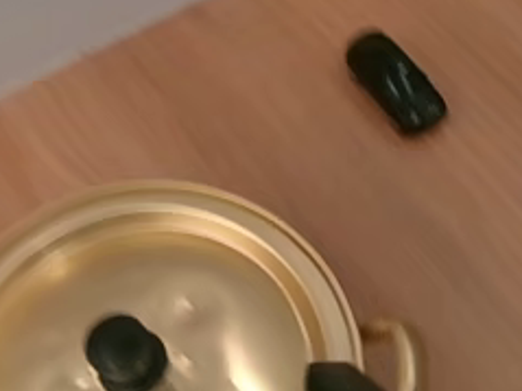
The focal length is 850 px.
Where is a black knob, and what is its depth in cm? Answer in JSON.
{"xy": [125, 354], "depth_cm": 29.6}
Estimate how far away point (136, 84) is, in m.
0.497
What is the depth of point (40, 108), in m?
0.498
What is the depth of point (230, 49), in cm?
50.3
